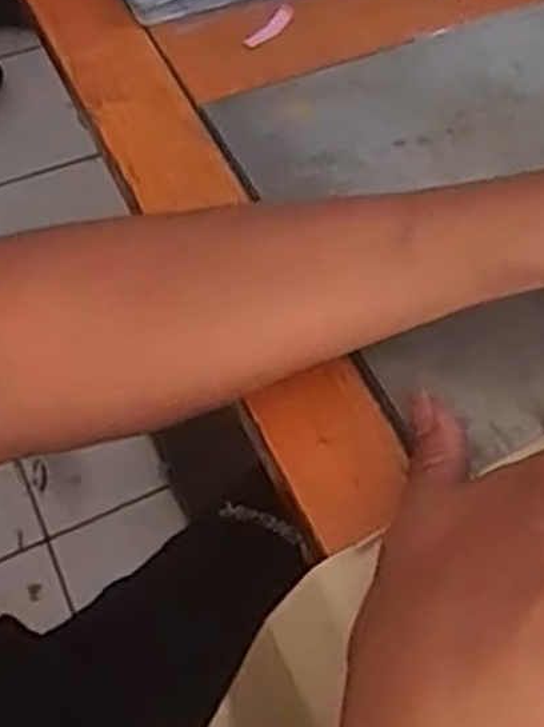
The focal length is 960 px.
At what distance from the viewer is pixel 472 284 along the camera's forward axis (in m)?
0.374

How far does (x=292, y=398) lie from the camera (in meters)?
0.393

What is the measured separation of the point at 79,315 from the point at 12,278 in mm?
29

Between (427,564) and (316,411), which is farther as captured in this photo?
(316,411)

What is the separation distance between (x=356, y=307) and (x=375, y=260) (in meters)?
0.020

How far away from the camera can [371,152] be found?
19.01 inches

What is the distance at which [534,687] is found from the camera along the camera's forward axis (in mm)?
276

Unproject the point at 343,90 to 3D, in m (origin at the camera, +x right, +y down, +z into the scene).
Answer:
(0.038, -0.147, 0.503)

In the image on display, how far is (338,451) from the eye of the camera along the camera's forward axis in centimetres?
38.9

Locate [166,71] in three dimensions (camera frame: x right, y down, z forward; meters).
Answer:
(-0.057, -0.157, 0.510)

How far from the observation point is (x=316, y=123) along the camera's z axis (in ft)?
1.595

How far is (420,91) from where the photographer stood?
1.642ft

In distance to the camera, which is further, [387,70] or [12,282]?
[387,70]

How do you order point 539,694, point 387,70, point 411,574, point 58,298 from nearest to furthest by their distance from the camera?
point 539,694 → point 411,574 → point 58,298 → point 387,70

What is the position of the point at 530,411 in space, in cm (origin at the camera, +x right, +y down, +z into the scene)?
(10.7, 2.0, 39.5)

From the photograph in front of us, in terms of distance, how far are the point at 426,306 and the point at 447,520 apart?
9.2 centimetres

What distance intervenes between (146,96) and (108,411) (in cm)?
20.0

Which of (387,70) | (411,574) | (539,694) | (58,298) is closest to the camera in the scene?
(539,694)

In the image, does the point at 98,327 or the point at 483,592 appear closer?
the point at 483,592

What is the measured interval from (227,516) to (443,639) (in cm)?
33.3

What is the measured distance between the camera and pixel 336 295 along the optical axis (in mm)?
367

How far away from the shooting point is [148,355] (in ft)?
1.201
